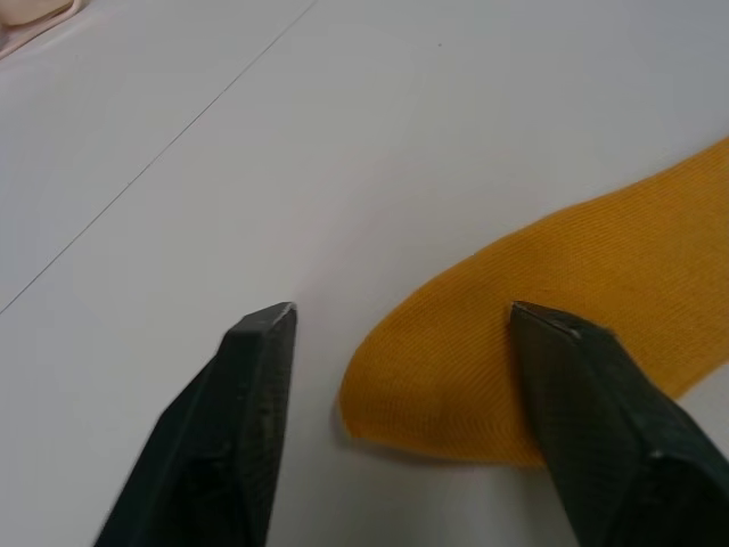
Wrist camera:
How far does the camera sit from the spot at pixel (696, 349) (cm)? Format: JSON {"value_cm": 9.1}
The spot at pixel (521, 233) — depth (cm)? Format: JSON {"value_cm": 10.8}
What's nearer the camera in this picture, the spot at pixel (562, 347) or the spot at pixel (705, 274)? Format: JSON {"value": "spot at pixel (562, 347)"}
